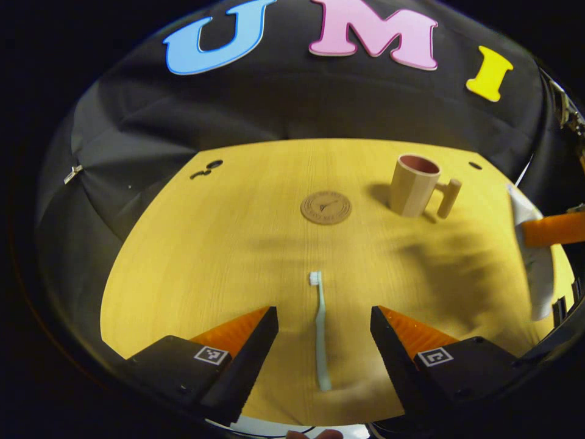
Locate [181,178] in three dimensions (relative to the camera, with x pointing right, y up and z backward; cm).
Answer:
(-33.1, 13.3, -49.7)

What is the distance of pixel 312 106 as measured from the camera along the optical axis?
46.9cm

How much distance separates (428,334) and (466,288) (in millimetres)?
202

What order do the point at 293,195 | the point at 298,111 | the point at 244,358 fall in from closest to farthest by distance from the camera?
the point at 244,358, the point at 293,195, the point at 298,111

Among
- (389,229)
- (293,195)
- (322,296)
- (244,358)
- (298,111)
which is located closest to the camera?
(244,358)

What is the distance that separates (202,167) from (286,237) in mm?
409

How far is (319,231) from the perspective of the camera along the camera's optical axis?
303mm

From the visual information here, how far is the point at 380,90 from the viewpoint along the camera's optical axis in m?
0.39

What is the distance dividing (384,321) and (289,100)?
22.88 inches

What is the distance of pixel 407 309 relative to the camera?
7.41 inches

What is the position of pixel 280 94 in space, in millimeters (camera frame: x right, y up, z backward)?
(-53, 388, -437)

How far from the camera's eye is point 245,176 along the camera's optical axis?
1.494ft

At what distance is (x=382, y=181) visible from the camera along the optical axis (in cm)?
39.0

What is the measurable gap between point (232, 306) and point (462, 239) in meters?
0.39

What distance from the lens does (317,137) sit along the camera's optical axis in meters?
0.57

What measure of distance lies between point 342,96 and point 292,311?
571 millimetres

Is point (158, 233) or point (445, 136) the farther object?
point (445, 136)

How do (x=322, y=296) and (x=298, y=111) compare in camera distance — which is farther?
(x=298, y=111)

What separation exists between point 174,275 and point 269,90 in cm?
53.3

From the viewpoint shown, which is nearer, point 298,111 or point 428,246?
point 428,246

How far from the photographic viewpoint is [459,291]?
0.602ft

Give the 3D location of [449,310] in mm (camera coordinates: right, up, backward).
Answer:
(202, -139, -169)

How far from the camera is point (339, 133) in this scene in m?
0.55
